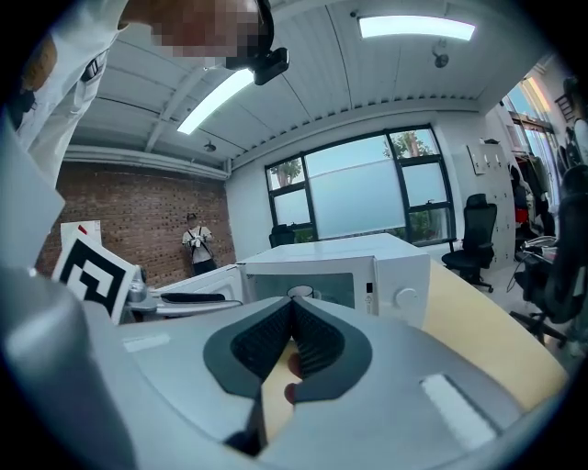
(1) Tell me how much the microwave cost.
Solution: The photo doesn't show what the microwave cost, so I can't tell.
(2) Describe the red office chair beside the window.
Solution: The office chair beside the window is black rather than red, with a tall back and a wheeled base.
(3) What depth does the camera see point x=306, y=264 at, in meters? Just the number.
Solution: 0.30
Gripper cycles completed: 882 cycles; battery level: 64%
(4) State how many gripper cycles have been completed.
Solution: The gripper has completed 882 cycles.
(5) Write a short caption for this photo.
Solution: A gripper's dark jaws point toward a white microwave on a table in a bright room with a brick wall.
